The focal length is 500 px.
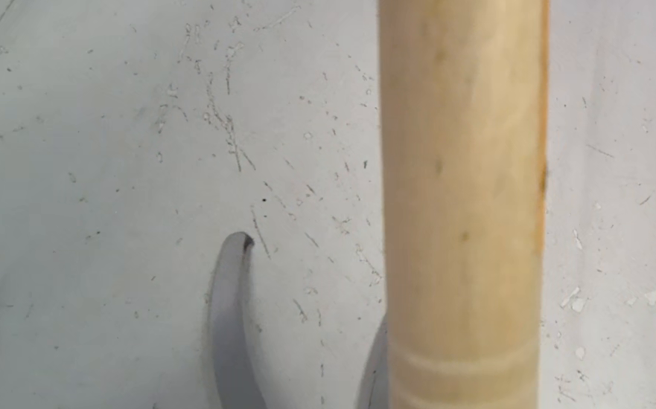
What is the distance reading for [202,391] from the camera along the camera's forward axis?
0.622 feet

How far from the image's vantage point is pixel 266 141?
0.748 feet

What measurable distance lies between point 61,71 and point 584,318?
23.6 centimetres

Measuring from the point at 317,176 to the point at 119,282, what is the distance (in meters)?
0.078

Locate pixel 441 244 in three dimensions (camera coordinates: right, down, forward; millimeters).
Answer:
(15, 5, 66)

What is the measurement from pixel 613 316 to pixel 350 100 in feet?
0.477

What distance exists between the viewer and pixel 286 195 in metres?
0.217

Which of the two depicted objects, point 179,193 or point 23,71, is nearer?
point 179,193

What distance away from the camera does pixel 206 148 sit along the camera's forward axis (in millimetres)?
228

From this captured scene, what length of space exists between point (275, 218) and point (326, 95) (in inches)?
2.33

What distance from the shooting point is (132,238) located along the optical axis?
214mm

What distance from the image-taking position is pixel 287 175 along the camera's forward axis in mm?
221

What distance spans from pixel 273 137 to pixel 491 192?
0.172m

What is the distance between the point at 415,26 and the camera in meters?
0.061

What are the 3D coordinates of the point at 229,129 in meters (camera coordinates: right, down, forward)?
(-0.037, -0.029, 0.231)

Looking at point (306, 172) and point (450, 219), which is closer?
point (450, 219)

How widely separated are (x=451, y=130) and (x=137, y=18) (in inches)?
8.93

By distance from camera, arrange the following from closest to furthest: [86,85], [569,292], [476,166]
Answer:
1. [476,166]
2. [569,292]
3. [86,85]

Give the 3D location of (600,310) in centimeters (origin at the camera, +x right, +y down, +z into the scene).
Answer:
(11.2, 4.2, 18.7)

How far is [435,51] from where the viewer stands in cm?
6.0

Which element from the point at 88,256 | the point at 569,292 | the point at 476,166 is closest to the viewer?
the point at 476,166

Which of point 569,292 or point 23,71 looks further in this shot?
point 23,71

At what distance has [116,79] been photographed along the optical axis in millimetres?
243
